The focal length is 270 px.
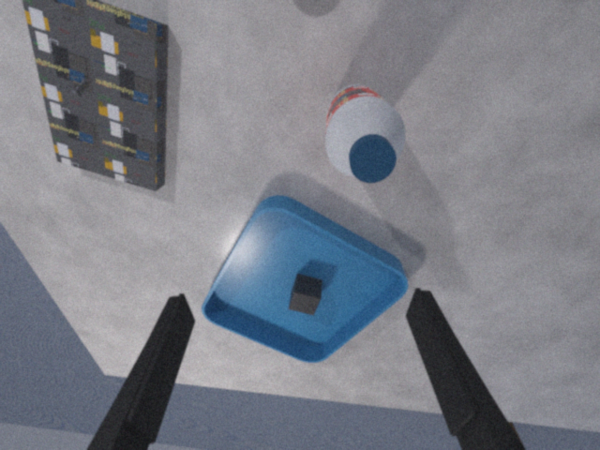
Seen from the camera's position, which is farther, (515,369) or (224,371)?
(224,371)

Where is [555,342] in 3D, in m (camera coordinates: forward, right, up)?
(0.484, 0.462, -0.213)

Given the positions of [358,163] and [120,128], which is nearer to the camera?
[358,163]

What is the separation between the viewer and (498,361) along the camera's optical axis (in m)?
0.53

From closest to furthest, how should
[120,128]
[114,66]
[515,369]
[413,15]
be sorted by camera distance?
[413,15], [114,66], [120,128], [515,369]

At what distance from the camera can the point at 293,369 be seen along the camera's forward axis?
0.61m

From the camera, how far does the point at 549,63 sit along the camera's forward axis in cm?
26.8

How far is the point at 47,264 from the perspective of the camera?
1.640 ft

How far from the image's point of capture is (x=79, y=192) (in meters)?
0.41

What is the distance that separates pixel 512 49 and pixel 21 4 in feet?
1.67

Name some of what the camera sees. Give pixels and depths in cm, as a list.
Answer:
- bolt (80, 86): 29.6 cm
- book (112, 91): 29.9 cm
- bottle (360, 124): 19.1 cm
- tray (276, 270): 44.9 cm
- cube (306, 294): 41.3 cm

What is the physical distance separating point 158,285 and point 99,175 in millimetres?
219

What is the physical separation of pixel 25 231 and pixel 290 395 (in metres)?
0.65

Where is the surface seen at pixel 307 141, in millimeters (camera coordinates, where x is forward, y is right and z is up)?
(332, 10, 104)

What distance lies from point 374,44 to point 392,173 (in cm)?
14.4

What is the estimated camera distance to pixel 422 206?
1.197ft

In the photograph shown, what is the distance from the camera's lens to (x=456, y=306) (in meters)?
0.46

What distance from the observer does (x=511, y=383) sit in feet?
1.85
